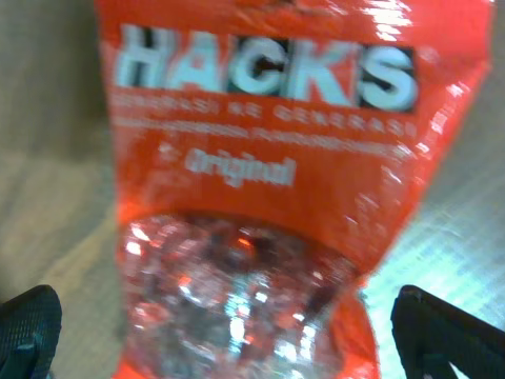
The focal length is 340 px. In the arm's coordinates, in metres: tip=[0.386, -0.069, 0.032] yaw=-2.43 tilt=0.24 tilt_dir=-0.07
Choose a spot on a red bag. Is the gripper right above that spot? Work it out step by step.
Red bag: pixel (289, 101)
Where the gripper would land: (230, 291)
Gap right in the picture ~ 0.015 m
Gap up in the picture ~ 0.057 m
Picture right, in the arm's axes = (cos(yaw), sin(yaw)) = (cos(-2.43), sin(-2.43)) = (-0.757, -0.653)
Picture up, in the arm's axes = (-sin(yaw), cos(yaw)) = (0.653, -0.757)
Move = gap right * picture right + gap up * picture up = 0.015 * (-0.757, -0.653) + 0.057 * (0.653, -0.757) = (0.026, -0.053) m
Target = tip + move = (0.386, -0.069) + (0.026, -0.053) = (0.412, -0.122) m
Length of the move = sqrt(0.026**2 + (-0.053)**2) = 0.059 m
Lined up (within 0.02 m)? 0.059 >= 0.02, so no
